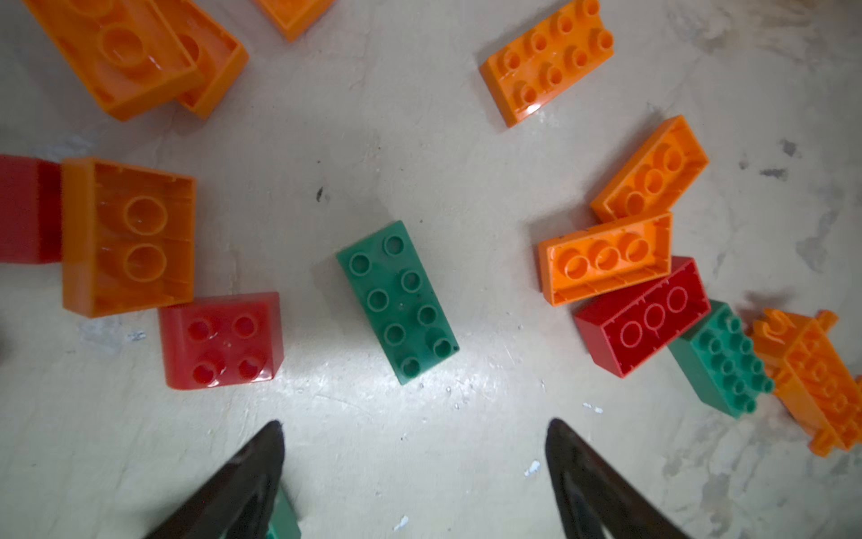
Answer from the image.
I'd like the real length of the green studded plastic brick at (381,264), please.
~6.3cm

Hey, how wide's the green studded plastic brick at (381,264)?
~3.1cm

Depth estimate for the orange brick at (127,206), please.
~10.4cm

